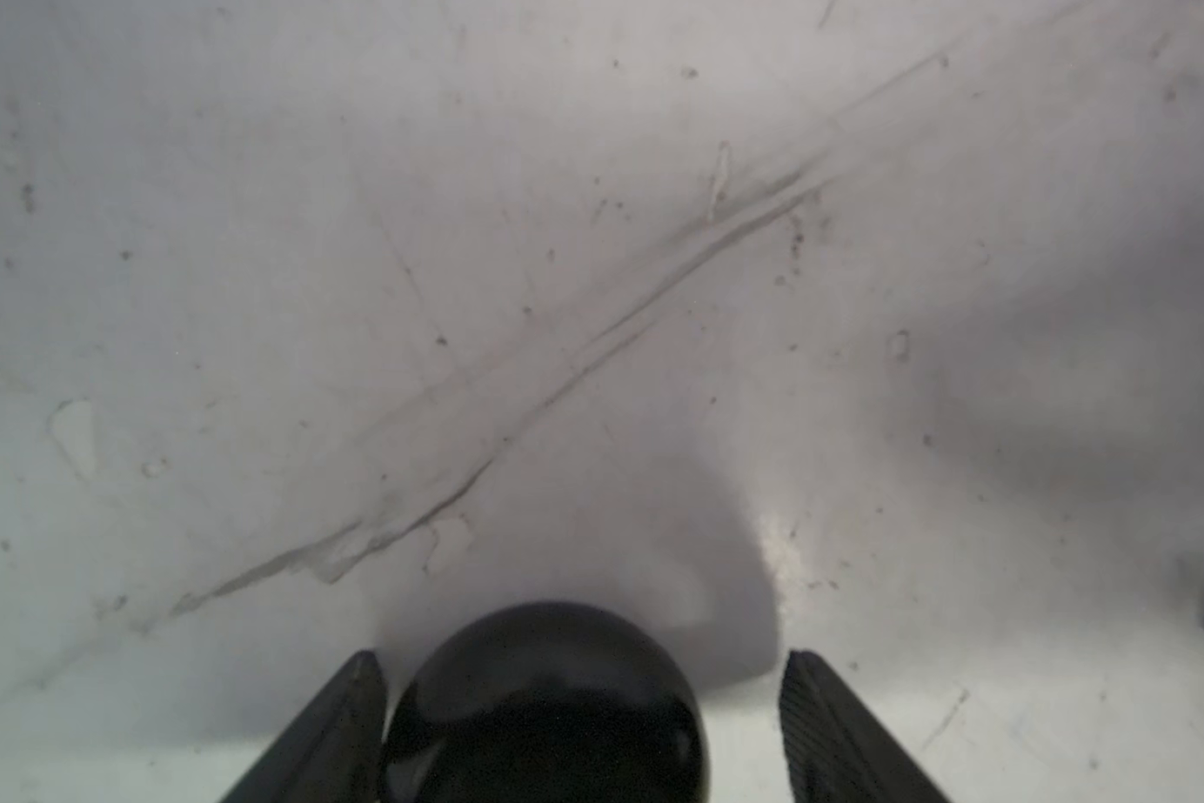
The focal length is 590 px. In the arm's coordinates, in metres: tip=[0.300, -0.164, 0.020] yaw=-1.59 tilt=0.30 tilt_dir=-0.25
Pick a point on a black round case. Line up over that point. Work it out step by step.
Black round case: at (542, 743)
Where the gripper would land: (592, 686)
Offset right in the image: about -0.008 m
Offset up in the image: about 0.002 m
Image right, in the arm's axes = (cos(yaw), sin(yaw)) = (cos(-1.59), sin(-1.59)) = (-0.019, -1.000)
Image up, in the arm's axes = (-sin(yaw), cos(yaw)) = (1.000, -0.019)
Move = offset right * image right + offset up * image up = -0.008 * (-0.019, -1.000) + 0.002 * (1.000, -0.019) = (0.002, 0.008) m
Target = tip + move = (0.300, -0.164) + (0.002, 0.008) = (0.302, -0.156) m
Distance to move = sqrt(0.002^2 + 0.008^2) = 0.008 m
Lined up already (within 0.02 m)? 0.008 < 0.02, so yes
